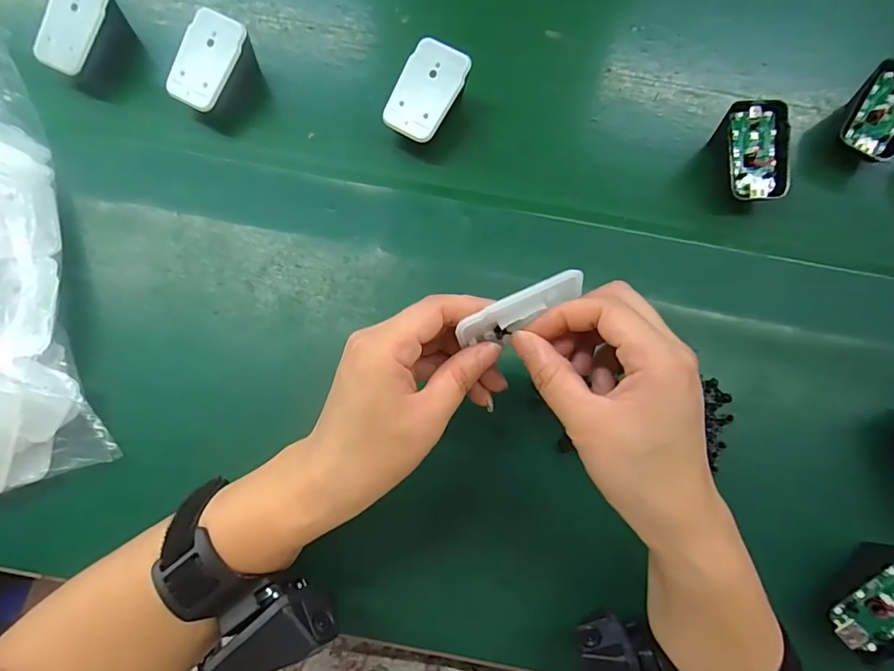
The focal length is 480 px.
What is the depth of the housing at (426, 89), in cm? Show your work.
Edge pixels: (450, 46), (405, 136)
Real span ≈ 7.5 cm
Apparent span = √((450 − 405)² + (136 − 46)²) = 101 px
Distance = focal length × real span ÷ apparent span = 480 × 7.5 ÷ 101 = 35.6 cm
